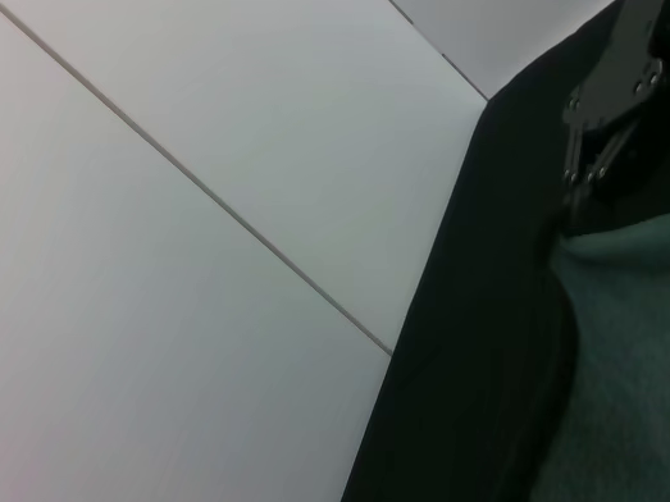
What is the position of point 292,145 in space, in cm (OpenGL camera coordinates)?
(-3.3, 8.2, -59.9)

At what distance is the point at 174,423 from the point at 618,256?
25.8 centimetres

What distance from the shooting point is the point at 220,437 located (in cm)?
44.8

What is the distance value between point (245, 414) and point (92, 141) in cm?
19.2

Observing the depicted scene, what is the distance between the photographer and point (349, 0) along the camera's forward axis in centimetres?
74.9

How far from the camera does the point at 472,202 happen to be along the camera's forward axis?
674mm

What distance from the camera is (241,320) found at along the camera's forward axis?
49.3 centimetres

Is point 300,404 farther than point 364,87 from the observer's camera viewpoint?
No

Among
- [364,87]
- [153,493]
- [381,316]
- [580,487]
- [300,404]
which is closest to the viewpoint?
[580,487]

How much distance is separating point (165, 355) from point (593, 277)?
0.804 feet

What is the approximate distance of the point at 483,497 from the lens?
1.282 feet

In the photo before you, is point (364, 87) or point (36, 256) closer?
point (36, 256)

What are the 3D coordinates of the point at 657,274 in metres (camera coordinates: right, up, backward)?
(0.161, -0.012, -0.400)

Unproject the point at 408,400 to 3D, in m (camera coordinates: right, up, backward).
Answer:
(0.047, -0.097, -0.508)

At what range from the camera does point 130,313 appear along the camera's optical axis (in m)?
0.444

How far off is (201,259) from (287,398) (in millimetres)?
104

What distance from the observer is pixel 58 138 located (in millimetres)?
462

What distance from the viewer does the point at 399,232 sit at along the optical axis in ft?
2.094

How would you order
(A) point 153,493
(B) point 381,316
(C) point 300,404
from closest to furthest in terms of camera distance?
(A) point 153,493 < (C) point 300,404 < (B) point 381,316

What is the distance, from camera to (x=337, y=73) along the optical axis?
68.2 centimetres

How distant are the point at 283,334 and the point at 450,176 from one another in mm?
287

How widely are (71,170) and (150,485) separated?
188 mm

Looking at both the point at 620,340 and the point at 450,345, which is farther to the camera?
the point at 450,345
